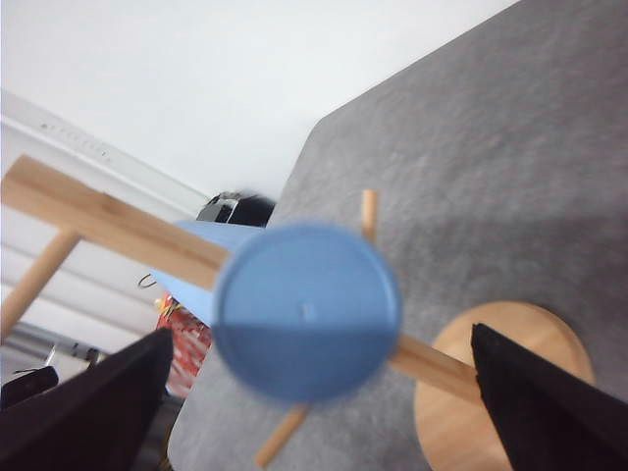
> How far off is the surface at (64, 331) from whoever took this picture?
204.9 centimeters.
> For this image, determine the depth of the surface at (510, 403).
10.2 centimeters.
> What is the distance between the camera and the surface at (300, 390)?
16.8 centimeters.
